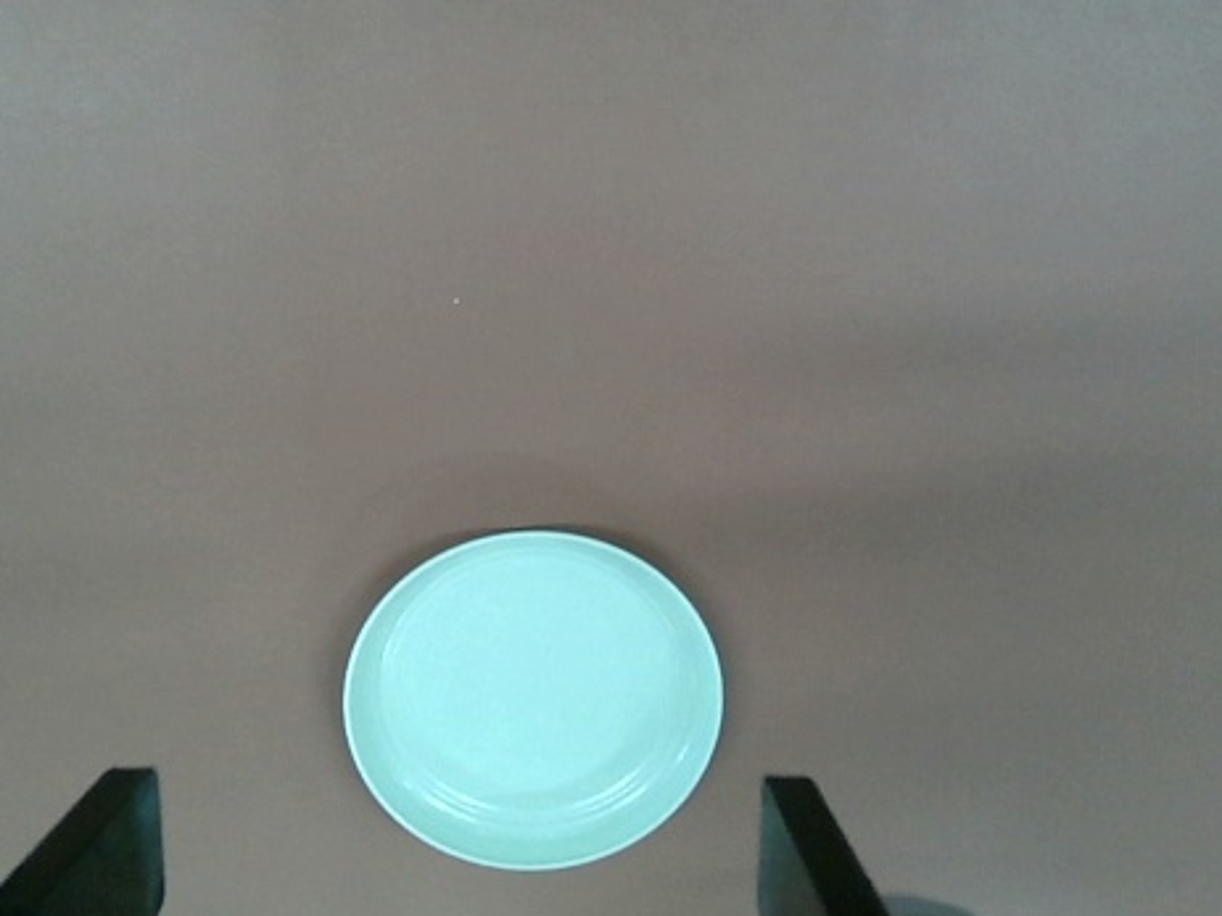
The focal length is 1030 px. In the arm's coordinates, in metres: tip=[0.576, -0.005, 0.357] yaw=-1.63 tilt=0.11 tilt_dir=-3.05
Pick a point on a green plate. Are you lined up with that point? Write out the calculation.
Green plate: pixel (534, 700)
Spot straight below the gripper: (494, 384)
Gap right in the picture: about 0.017 m
Gap up in the picture: about -0.174 m
Picture right, in the arm's axes = (cos(yaw), sin(yaw)) = (cos(-1.63), sin(-1.63)) = (-0.059, -0.998)
Picture up, in the arm's axes = (-sin(yaw), cos(yaw)) = (0.998, -0.059)
Move = gap right * picture right + gap up * picture up = 0.017 * (-0.059, -0.998) + (-0.174) * (0.998, -0.059) = (-0.175, -0.007) m
Goal = tip + move = (0.576, -0.005) + (-0.175, -0.007) = (0.401, -0.012) m
Length of the move = sqrt((-0.175)^2 + (-0.007)^2) = 0.175 m
Lined up (within 0.02 m)? 0.175 >= 0.02, so no
